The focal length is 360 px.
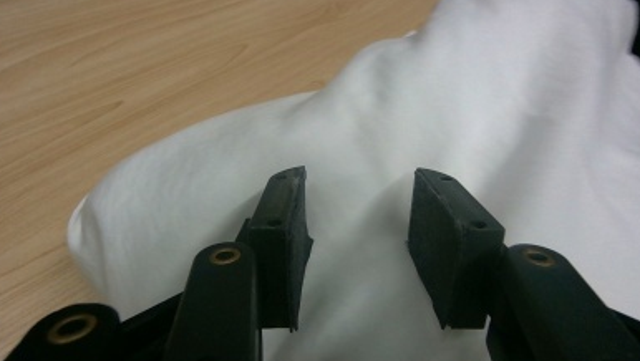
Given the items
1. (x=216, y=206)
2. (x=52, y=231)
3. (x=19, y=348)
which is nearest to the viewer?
(x=19, y=348)

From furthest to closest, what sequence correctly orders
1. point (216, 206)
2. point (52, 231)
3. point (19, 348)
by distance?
point (52, 231) → point (216, 206) → point (19, 348)

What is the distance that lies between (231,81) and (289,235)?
0.198 metres

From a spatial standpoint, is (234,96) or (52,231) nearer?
(52,231)

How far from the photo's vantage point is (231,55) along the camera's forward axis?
0.871ft

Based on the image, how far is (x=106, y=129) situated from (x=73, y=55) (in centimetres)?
7.4

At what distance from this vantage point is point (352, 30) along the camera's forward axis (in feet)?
1.000

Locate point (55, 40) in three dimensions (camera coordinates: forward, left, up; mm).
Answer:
(249, 180, 96)

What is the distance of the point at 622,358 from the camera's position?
0.046m

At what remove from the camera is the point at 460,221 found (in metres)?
0.074

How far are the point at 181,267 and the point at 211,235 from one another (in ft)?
0.051

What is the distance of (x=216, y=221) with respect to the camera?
0.120 m

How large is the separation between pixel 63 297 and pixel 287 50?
0.211 m

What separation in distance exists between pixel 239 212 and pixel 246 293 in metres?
0.062

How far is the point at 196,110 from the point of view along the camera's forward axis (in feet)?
0.756

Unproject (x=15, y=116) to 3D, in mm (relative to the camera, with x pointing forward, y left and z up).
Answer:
(208, 174, 36)

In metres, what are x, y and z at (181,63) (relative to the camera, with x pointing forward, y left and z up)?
(0.253, 0.096, 0.081)

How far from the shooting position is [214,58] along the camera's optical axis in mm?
260

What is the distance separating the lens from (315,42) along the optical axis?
0.289 metres

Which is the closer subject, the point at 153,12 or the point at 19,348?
the point at 19,348

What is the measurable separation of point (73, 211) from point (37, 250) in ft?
0.076

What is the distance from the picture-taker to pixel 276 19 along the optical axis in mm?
300

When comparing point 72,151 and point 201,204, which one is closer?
point 201,204
